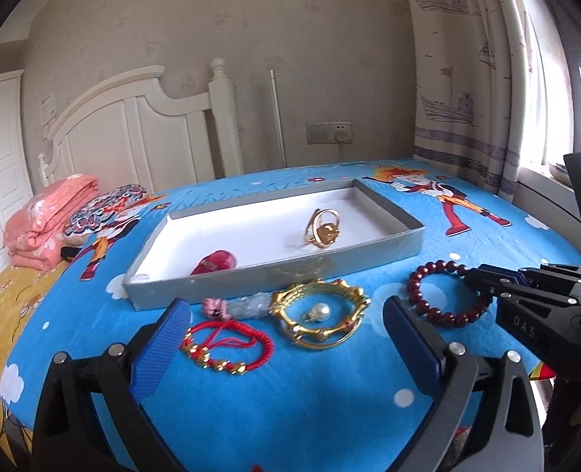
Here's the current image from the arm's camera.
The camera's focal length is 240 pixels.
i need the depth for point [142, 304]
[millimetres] That's 180 millimetres.
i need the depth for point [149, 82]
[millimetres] That's 699 millimetres.
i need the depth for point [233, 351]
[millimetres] That's 148 millimetres.
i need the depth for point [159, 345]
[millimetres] That's 75 millimetres.
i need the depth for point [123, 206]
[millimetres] That's 606 millimetres.
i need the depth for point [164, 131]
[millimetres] That's 808 millimetres.
